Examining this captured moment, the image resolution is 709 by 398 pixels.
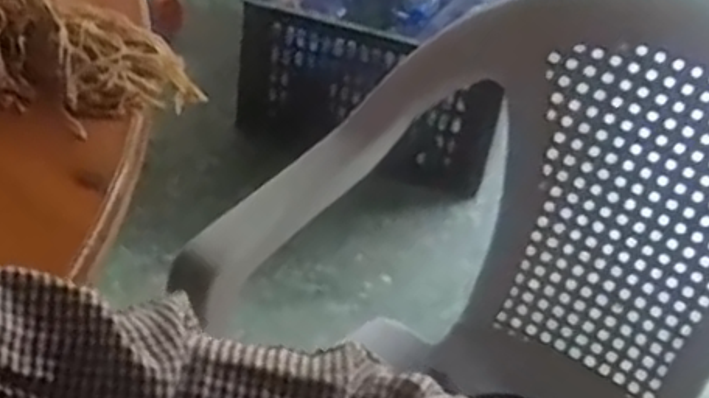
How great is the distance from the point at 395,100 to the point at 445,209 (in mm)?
907

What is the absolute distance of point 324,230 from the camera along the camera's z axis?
68.56 inches

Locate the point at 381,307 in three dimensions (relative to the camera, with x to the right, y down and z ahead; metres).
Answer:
(0.042, 0.180, 1.601)

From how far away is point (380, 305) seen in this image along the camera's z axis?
160.0 cm

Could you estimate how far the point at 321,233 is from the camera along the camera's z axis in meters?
1.730

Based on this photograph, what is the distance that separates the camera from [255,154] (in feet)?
6.315

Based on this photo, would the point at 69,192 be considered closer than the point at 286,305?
Yes

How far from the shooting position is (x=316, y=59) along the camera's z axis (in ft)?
5.698

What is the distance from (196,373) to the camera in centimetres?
34.5

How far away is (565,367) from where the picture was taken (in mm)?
998

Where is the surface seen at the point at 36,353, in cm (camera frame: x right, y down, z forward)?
(-11.2, 5.4, 32.5)

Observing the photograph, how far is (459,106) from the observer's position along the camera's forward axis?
175.1 centimetres

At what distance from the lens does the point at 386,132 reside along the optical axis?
0.912m

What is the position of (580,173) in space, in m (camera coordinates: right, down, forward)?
(0.207, -0.022, 0.934)

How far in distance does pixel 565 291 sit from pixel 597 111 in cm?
18.5

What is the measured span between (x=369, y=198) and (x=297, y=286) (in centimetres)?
28.0

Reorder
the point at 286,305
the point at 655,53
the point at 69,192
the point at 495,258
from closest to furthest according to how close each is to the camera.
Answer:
the point at 69,192 < the point at 655,53 < the point at 495,258 < the point at 286,305

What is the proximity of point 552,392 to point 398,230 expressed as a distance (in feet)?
2.607

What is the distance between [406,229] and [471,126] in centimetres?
21.7

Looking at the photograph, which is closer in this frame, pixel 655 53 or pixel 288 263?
pixel 655 53

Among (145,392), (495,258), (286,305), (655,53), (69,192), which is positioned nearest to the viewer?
(145,392)

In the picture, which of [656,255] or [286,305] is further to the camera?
[286,305]

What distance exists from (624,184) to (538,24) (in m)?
0.168
